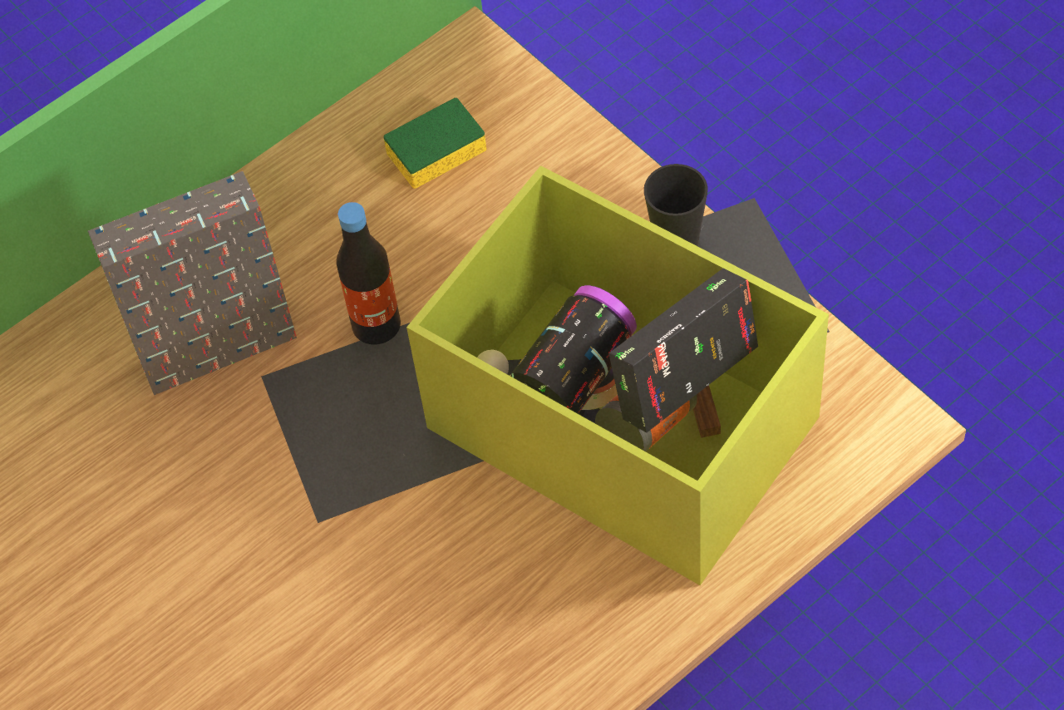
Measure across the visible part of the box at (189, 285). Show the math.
Real size ~ 18.5 cm
Endpoints: (120, 313), (272, 252)
Size in pixels = sqrt((272 - 120)**2 + (313 - 252)**2) = 164 px
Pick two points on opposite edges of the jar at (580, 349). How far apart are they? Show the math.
Real size ~ 8.5 cm
Endpoints: (547, 325), (609, 370)
Size in pixels = sqrt((609 - 547)**2 + (370 - 325)**2) = 77 px
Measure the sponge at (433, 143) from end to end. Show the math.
Real size ~ 11.6 cm
Endpoints: (395, 164), (475, 121)
Size in pixels = sqrt((475 - 395)**2 + (164 - 121)**2) = 91 px
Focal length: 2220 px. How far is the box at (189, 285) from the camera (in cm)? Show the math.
Distance = focal length * real size / size in pixels = 2220 * 18.5 / 164 = 250.4 cm
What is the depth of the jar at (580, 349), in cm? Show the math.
Distance = focal length * real size / size in pixels = 2220 * 8.5 / 77 = 245.1 cm
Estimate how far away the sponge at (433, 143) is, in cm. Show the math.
Distance = focal length * real size / size in pixels = 2220 * 11.6 / 91 = 283.0 cm
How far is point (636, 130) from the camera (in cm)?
361.5
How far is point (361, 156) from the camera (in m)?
2.84
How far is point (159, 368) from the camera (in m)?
2.63
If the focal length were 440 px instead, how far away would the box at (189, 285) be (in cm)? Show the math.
Distance = focal length * real size / size in pixels = 440 * 18.5 / 164 = 49.6 cm
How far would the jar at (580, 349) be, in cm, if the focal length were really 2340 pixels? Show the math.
Distance = focal length * real size / size in pixels = 2340 * 8.5 / 77 = 258.3 cm
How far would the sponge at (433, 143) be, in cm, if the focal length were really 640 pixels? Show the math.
Distance = focal length * real size / size in pixels = 640 * 11.6 / 91 = 81.6 cm
